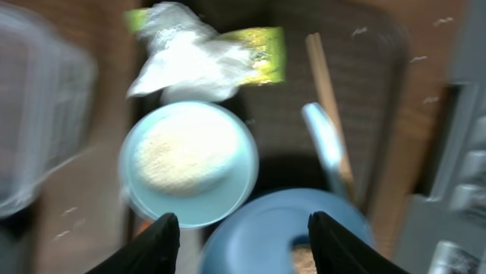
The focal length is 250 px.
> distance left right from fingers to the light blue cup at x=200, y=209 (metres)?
Left by 0.045 m
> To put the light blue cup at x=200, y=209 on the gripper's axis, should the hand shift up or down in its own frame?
Down
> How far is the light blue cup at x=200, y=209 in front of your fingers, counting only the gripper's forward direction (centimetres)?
12.1 cm
